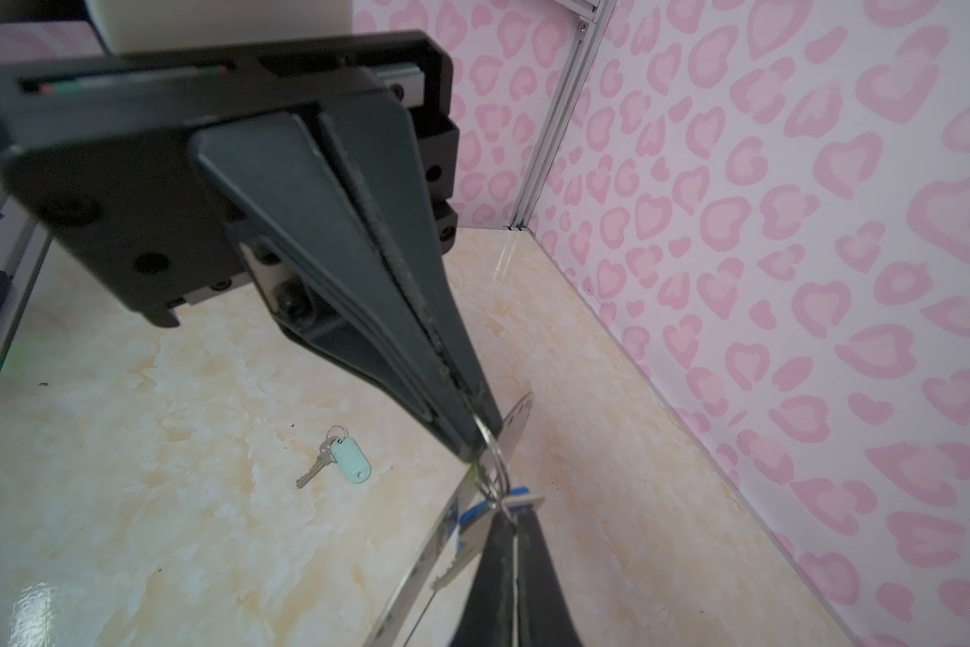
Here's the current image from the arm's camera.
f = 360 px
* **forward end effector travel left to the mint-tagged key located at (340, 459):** 0.196 metres
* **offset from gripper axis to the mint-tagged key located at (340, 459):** 0.170 metres to the left, then 0.177 metres down
